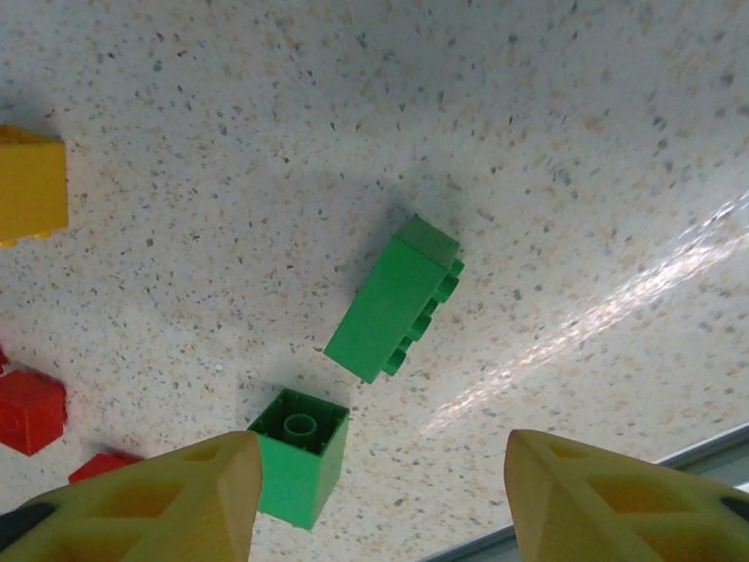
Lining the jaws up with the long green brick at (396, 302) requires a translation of 4 mm right and 7 mm up.
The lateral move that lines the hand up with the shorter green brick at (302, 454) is 29 mm left.
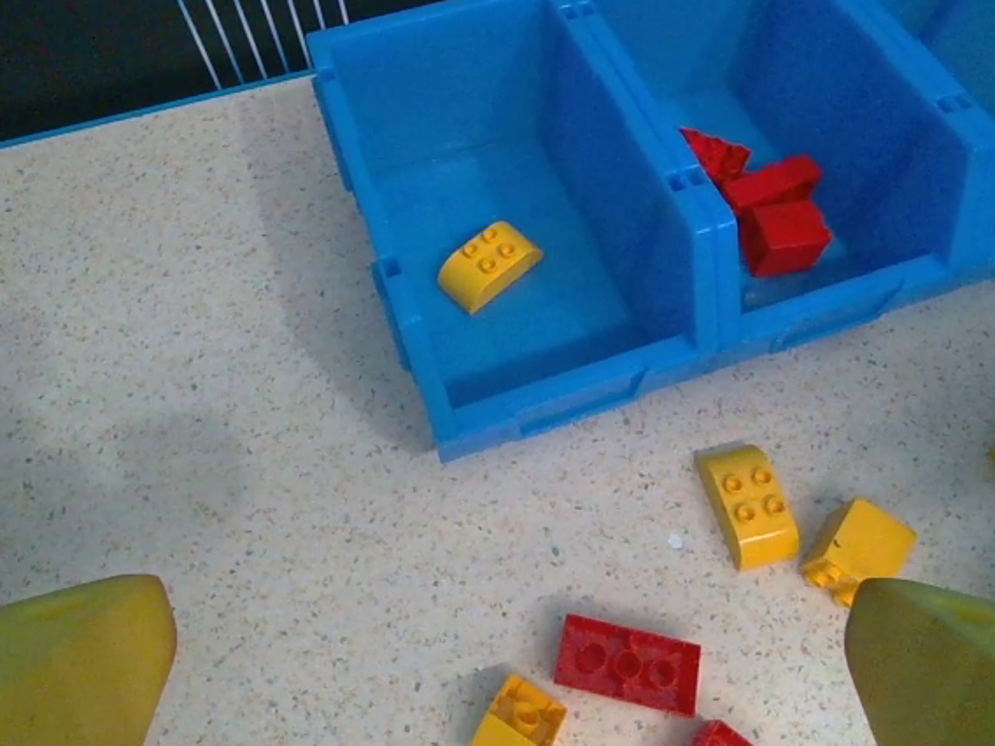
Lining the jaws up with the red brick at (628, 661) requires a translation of 58 mm right and 194 mm down.
